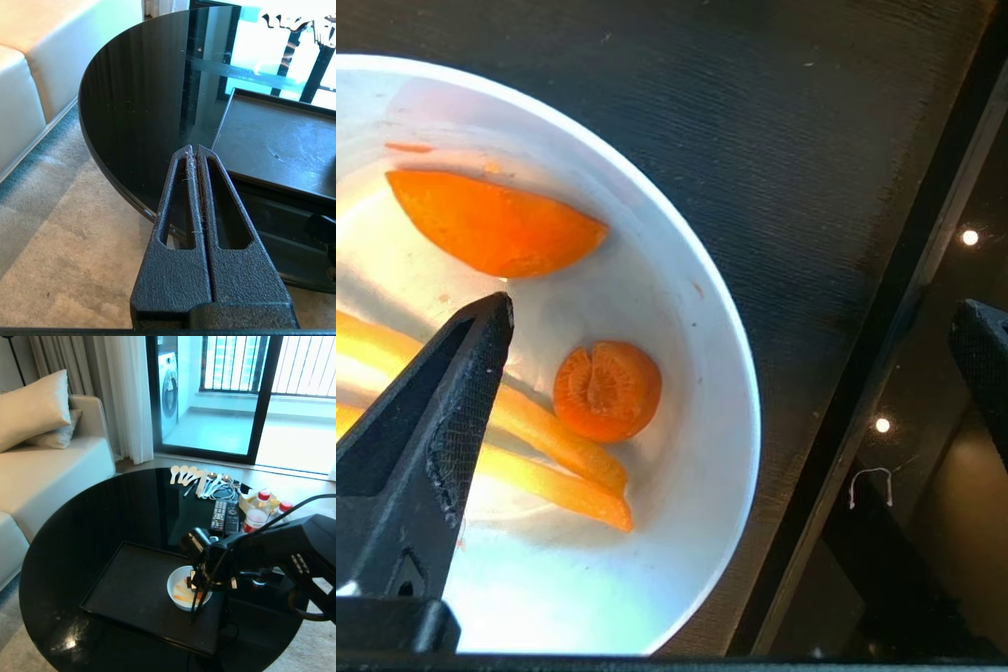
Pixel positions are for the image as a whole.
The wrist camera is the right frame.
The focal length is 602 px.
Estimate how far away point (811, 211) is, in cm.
13.3
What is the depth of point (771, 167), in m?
0.129
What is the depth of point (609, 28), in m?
0.119
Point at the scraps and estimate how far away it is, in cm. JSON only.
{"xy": [492, 219], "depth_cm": 12.9}
